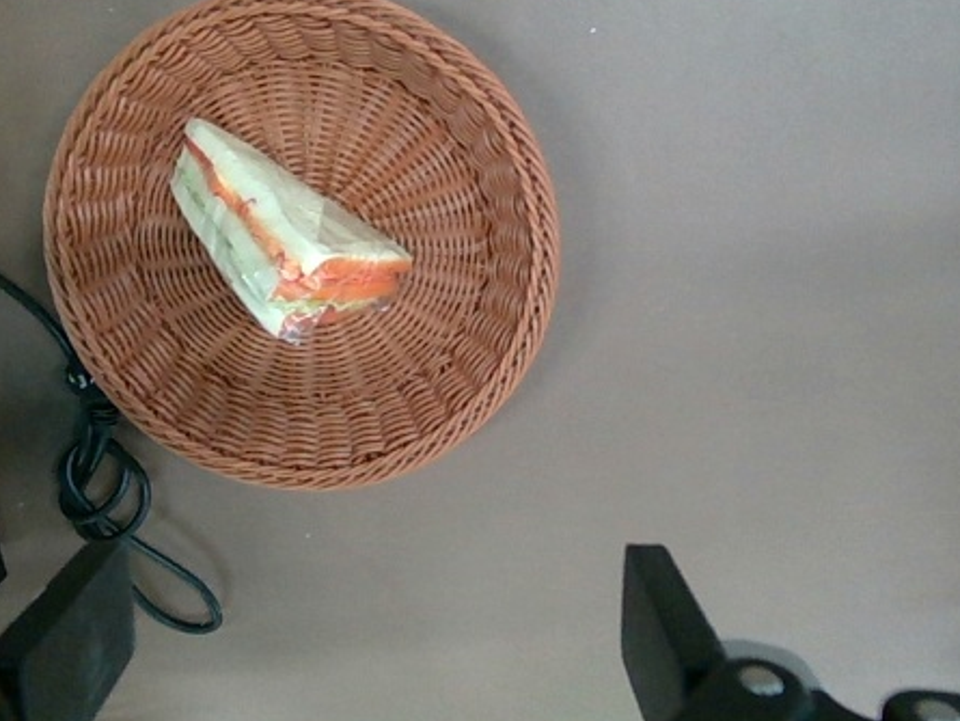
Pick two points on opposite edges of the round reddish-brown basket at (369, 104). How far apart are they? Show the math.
Actual size: about 28.8 cm
Opposite edges: (46, 237), (557, 237)
Size in pixels = 557 - 46 = 511 px
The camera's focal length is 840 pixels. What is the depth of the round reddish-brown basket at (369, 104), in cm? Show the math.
Distance from the camera = focal length * actual size / size in pixels = 840 * 28.8 / 511 = 47.3 cm
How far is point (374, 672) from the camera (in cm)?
61.5
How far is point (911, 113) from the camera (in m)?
0.512
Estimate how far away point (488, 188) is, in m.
0.499
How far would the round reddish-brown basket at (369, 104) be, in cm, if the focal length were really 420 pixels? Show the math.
Distance from the camera = focal length * actual size / size in pixels = 420 * 28.8 / 511 = 23.7 cm
